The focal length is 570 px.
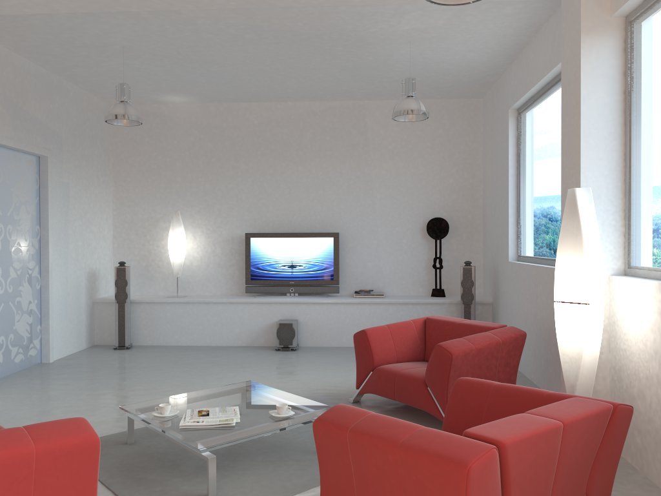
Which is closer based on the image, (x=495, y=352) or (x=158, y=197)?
(x=495, y=352)

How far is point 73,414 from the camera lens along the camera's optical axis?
4.79m

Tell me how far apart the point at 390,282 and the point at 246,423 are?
5011 mm

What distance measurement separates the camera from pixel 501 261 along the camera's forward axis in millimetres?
7157

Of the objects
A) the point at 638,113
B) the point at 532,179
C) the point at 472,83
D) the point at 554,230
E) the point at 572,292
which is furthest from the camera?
the point at 472,83

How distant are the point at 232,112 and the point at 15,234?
349 centimetres

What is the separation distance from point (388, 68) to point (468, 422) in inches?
192

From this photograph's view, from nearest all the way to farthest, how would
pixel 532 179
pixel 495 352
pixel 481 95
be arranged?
1. pixel 495 352
2. pixel 532 179
3. pixel 481 95

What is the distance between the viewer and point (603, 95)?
401 cm

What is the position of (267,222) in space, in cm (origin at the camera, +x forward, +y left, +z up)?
(849, 93, 38)

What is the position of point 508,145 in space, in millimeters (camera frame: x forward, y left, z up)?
(6797, -2119, 1215)

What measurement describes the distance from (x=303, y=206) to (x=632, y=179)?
5151 mm

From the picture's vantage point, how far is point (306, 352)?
24.3ft

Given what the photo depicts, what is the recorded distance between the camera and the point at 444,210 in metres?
8.34

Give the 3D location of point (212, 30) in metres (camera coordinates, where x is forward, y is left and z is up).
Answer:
(5.56, 1.15, 2.12)

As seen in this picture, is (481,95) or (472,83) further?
(481,95)

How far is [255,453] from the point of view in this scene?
387 cm

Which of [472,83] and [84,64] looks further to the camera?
[472,83]

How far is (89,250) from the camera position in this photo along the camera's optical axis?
789 cm

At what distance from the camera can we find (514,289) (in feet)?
21.5

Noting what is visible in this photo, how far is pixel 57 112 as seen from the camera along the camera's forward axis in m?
7.07

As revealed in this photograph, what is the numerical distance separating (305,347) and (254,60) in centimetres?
375

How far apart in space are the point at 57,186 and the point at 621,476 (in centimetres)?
663
